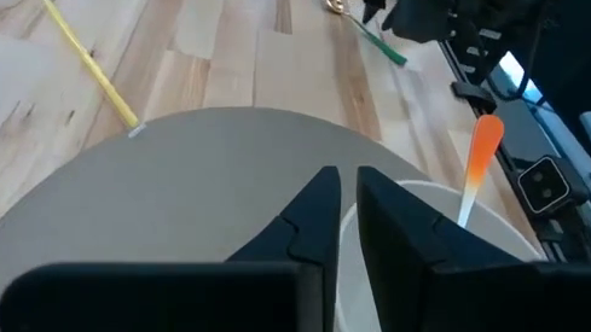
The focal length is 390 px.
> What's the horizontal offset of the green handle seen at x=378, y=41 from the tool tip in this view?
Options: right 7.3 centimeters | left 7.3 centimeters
right 7.3 centimeters
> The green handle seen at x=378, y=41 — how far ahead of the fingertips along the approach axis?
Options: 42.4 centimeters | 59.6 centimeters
42.4 centimeters
